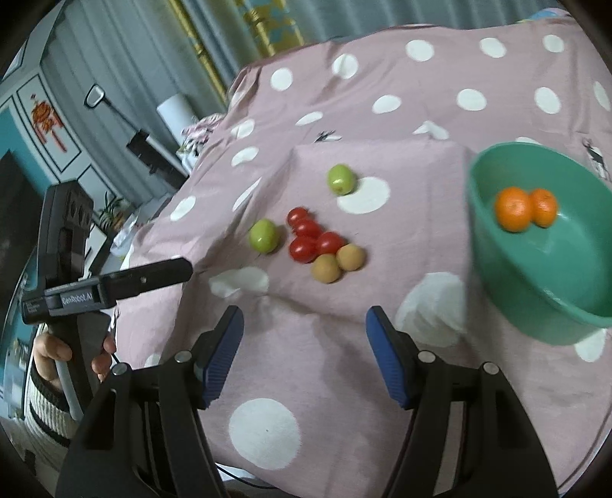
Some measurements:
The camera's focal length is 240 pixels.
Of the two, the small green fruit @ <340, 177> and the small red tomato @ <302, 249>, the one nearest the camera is the small red tomato.
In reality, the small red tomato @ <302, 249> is 2.9 centimetres wide.
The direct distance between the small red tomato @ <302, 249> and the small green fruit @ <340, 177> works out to 11.3 centimetres.
